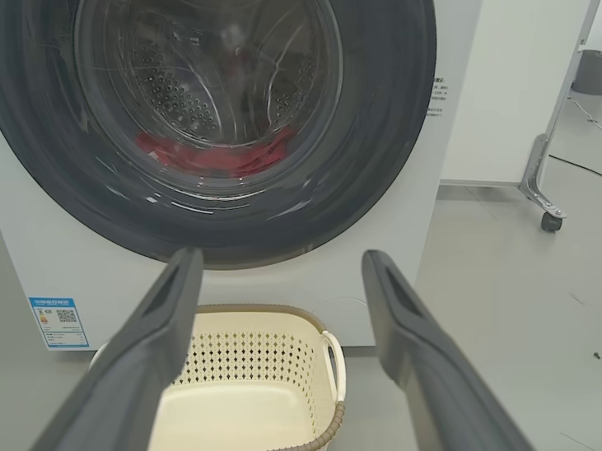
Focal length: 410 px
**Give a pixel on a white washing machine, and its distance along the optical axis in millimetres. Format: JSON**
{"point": [462, 29], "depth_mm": 398}

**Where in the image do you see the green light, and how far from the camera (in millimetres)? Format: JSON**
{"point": null, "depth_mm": null}

